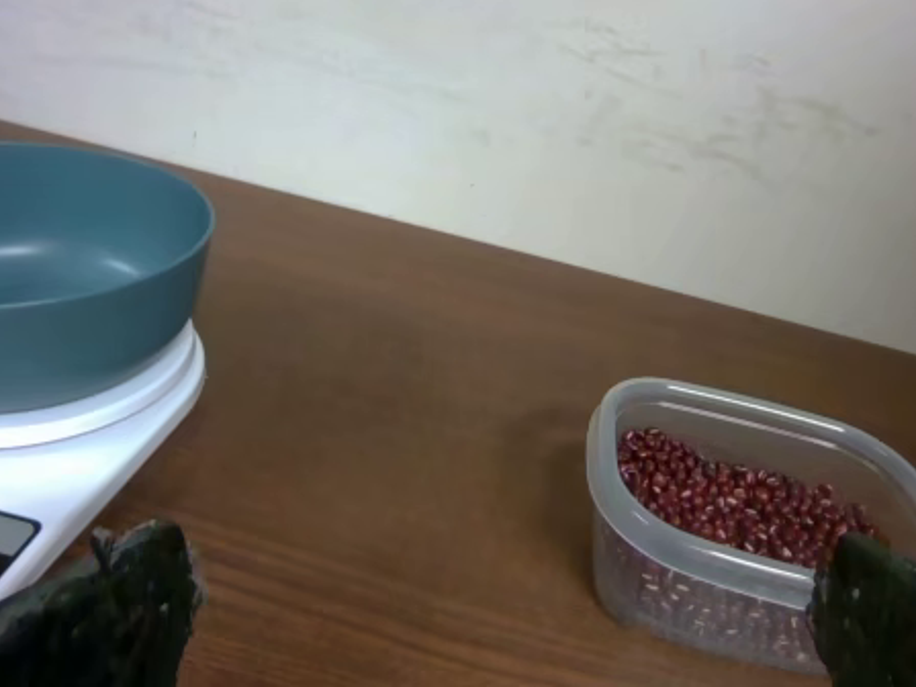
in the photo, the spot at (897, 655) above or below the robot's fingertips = below
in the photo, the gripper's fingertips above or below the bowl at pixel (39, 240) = below
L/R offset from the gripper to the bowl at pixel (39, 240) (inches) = 10 to the left
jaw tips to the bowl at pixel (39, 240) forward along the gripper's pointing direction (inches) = 10
